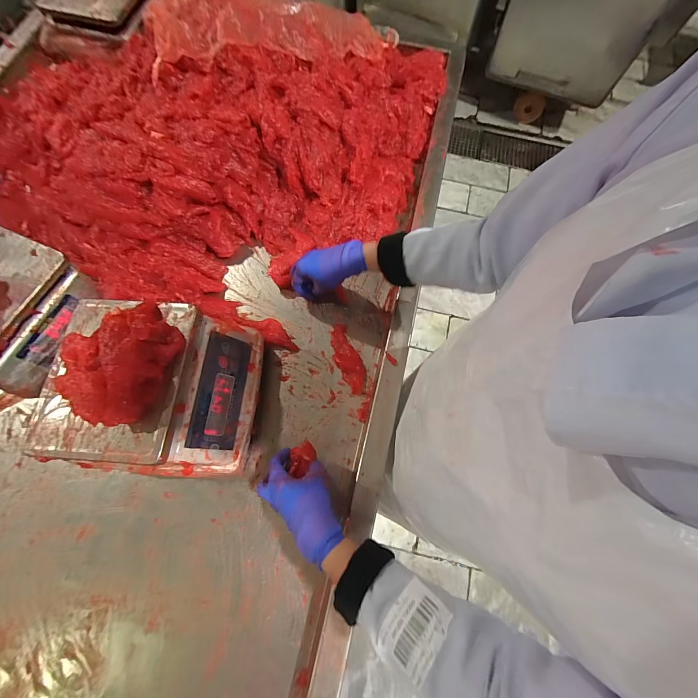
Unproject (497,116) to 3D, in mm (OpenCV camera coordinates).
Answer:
(887, -1388, 1864)

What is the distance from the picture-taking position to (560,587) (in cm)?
15.9

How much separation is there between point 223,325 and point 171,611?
0.417 metres

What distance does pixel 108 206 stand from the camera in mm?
530

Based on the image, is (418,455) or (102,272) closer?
(418,455)

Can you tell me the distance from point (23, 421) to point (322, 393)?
0.503 meters

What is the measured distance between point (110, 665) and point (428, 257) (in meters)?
0.703

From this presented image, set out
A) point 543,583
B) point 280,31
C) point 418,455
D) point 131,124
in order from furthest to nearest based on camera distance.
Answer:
1. point 280,31
2. point 131,124
3. point 418,455
4. point 543,583

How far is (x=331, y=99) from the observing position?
2.019ft

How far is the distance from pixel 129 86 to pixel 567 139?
2.218 metres

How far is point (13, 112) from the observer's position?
0.671 meters

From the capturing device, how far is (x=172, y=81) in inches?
23.48

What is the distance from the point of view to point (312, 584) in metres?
0.448

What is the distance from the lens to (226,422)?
0.457 metres

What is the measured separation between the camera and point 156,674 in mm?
424

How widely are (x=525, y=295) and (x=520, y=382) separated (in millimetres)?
61

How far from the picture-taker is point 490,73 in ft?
5.295

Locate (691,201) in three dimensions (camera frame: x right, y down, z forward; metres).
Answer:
(0.141, -0.061, 0.128)

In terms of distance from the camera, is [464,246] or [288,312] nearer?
[464,246]

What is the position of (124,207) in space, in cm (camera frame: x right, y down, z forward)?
(-38.5, -24.3, 53.6)

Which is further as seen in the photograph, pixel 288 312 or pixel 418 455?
pixel 288 312

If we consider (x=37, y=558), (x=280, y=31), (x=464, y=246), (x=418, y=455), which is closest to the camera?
(x=418, y=455)

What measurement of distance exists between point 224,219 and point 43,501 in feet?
1.825
